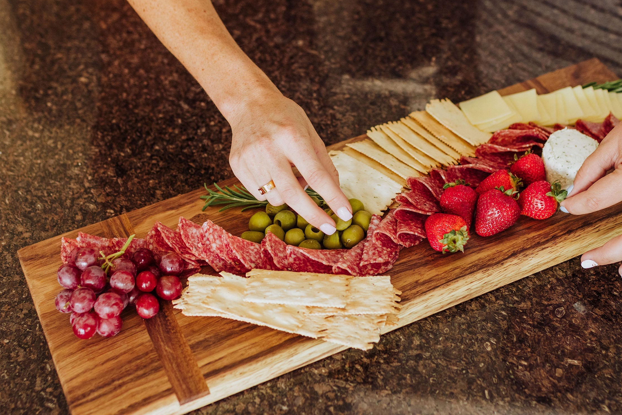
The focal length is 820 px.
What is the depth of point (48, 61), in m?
0.882
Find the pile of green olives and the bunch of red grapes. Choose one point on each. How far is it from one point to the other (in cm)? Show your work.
Pile of green olives: pixel (306, 230), depth: about 68.6 cm
Bunch of red grapes: pixel (115, 289), depth: about 62.4 cm
Offset in the image plane: about 14.9 cm
Depth offset = 68.6 - 62.4 = 6.2 cm
Distance = sqrt(offset in the image plane^2 + depth offset^2) = sqrt(14.9^2 + 6.2^2) = 16.1 cm
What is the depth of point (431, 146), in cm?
75.7
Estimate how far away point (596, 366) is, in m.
0.609
